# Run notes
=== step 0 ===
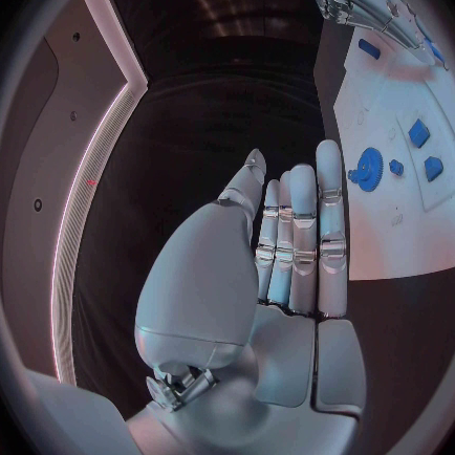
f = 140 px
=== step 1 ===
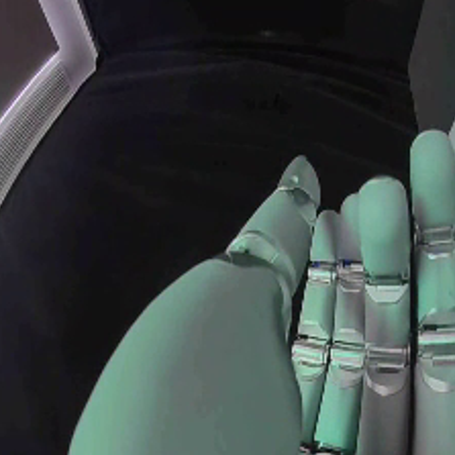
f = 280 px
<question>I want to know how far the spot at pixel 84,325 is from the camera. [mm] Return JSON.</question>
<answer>{"result_mm": 752}</answer>
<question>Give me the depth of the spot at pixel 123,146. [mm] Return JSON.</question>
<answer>{"result_mm": 1118}</answer>
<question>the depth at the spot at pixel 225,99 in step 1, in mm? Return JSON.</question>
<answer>{"result_mm": 1141}</answer>
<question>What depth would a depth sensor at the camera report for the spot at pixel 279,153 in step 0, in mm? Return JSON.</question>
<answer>{"result_mm": 738}</answer>
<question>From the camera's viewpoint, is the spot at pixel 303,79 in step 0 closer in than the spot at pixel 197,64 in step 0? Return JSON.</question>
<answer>{"result": true}</answer>
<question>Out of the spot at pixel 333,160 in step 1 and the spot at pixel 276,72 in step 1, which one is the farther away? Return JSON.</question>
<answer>{"result": "spot at pixel 276,72 in step 1"}</answer>
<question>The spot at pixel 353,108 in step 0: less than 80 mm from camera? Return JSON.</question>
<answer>{"result": false}</answer>
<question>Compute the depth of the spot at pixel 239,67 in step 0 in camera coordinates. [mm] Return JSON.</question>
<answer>{"result_mm": 1002}</answer>
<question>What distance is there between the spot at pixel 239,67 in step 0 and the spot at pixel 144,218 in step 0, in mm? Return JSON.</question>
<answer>{"result_mm": 1315}</answer>
